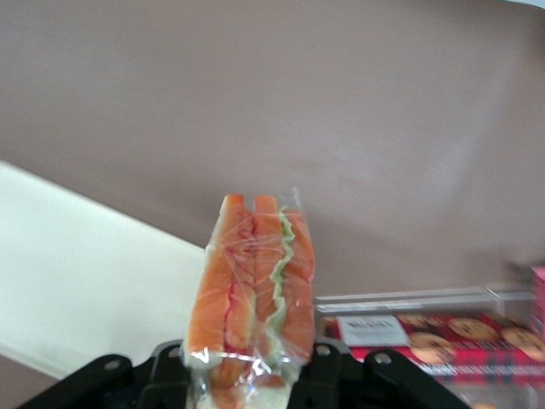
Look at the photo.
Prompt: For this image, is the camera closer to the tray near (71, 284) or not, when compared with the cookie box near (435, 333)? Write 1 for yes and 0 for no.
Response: 0

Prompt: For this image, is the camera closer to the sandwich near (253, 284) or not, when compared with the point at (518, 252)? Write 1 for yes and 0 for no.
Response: 1

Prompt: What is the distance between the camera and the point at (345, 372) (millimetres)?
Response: About 106 mm.

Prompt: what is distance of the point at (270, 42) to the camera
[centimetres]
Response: About 45.5 cm.

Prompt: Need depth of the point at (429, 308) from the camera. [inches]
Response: About 18.0 in.

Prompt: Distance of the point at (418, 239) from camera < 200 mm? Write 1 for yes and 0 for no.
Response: 0

